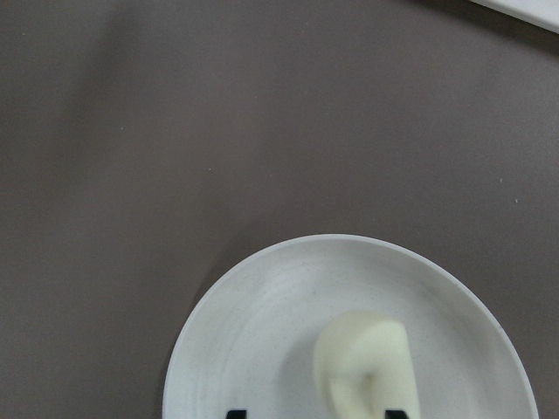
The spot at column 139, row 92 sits 12 inches from the camera.
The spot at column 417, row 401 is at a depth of 9 inches.
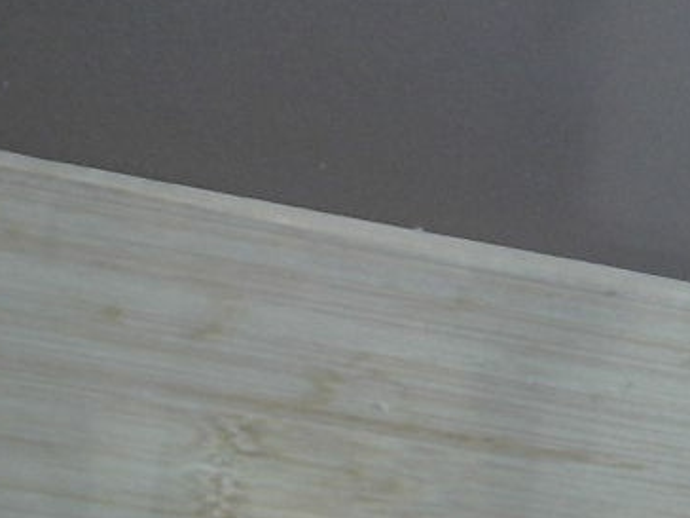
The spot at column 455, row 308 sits 7 inches from the camera.
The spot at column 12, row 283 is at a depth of 6 inches.
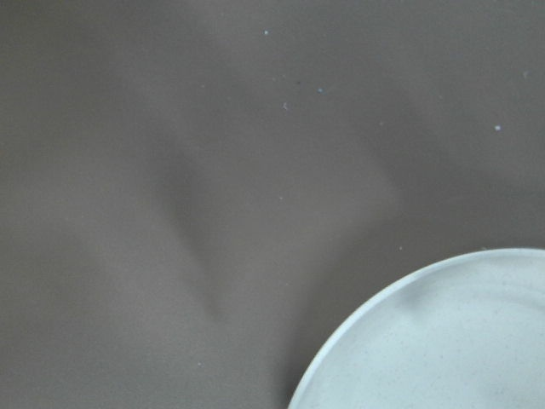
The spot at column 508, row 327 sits 7 inches from the camera.
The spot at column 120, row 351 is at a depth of 7 inches.
